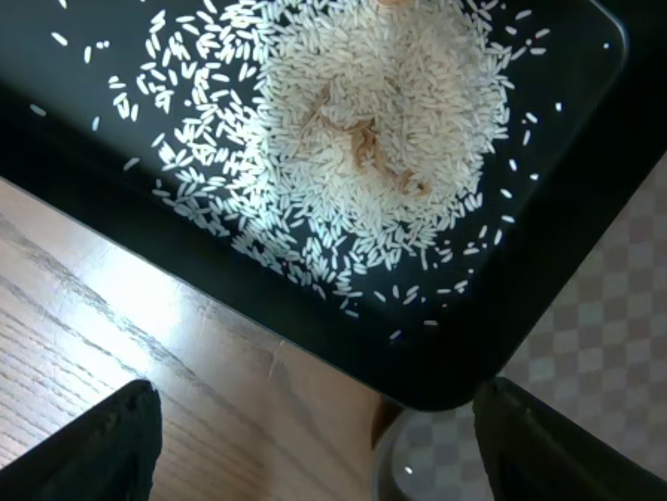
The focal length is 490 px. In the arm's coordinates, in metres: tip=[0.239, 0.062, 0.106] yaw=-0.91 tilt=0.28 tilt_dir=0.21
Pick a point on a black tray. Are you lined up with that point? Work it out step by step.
Black tray: at (649, 9)
Where the gripper would land: (280, 256)
Offset right in the image ≈ 0.143 m
Offset up in the image ≈ 0.101 m
Image right, in the arm's axes = (cos(yaw), sin(yaw)) = (cos(-0.91), sin(-0.91)) = (0.614, -0.790)
Image up, in the arm's axes = (-sin(yaw), cos(yaw)) = (0.790, 0.614)
Move = offset right × image right + offset up × image up = 0.143 × (0.614, -0.790) + 0.101 × (0.790, 0.614) = (0.168, -0.051) m
New position = tip + move = (0.239, 0.062) + (0.168, -0.051) = (0.407, 0.011) m
Distance to move = √(0.168² + (-0.051)²) = 0.176 m
Lined up (within 0.02 m)? 0.176 ≥ 0.02, so no
